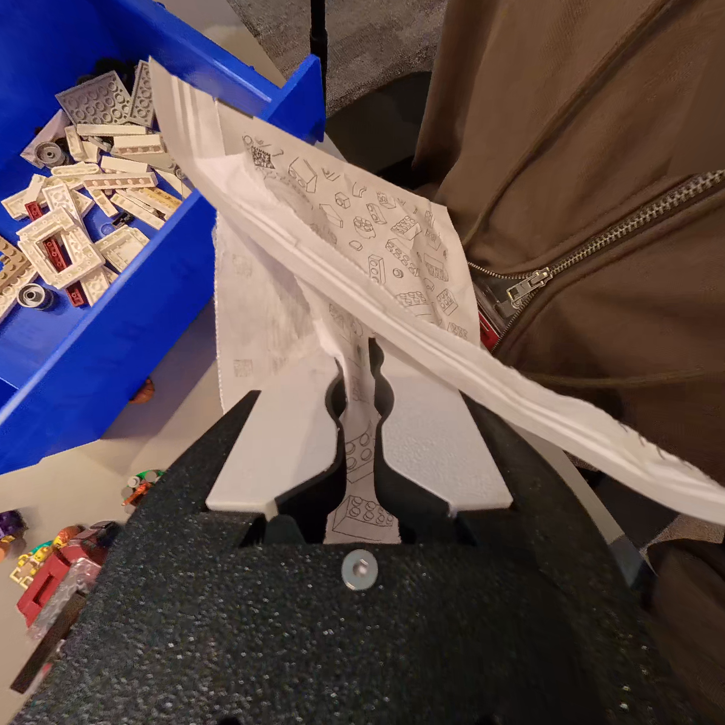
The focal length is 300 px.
Depth of pixel (648, 183) from the viewer? Roughly is fine.
Answer: 14 centimeters
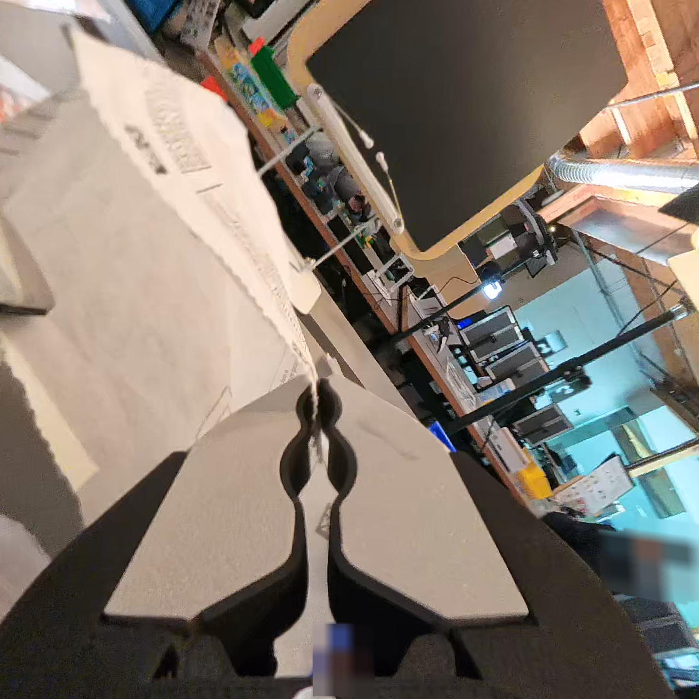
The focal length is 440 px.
Depth of pixel (2, 530) from the viewer? Roughly is fine.
Answer: 17 centimeters
